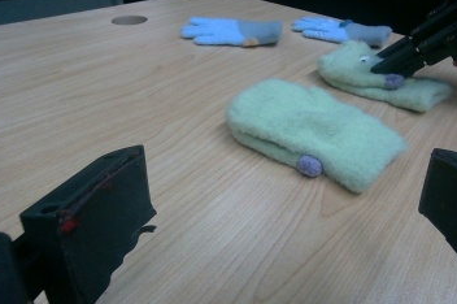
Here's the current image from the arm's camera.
Determine the length of the face mitten at (290, 121). (in centimeters)

10.4 centimetres

